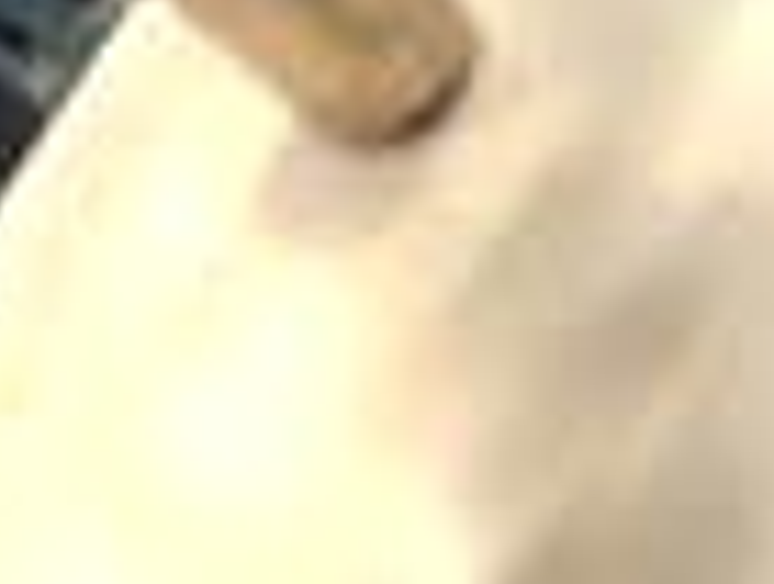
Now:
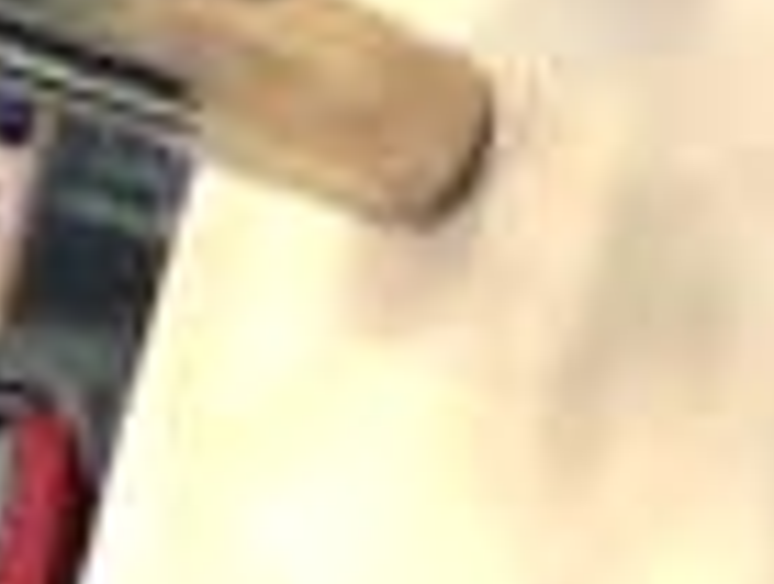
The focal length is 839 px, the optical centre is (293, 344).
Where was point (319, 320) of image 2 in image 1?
[233, 206]
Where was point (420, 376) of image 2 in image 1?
[318, 294]
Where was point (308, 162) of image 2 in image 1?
[283, 38]
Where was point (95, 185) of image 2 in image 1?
out of view
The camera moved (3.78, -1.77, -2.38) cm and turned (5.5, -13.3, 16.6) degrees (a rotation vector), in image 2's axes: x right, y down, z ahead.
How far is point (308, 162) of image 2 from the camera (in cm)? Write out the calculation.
In image 1: (283, 38)
Lens distortion: too large to triangulate
Depth by eye ≈ 38.4 cm
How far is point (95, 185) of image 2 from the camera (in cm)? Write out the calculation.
In image 1: out of view, so can't triangulate
Depth by eye ≈ 248.0 cm
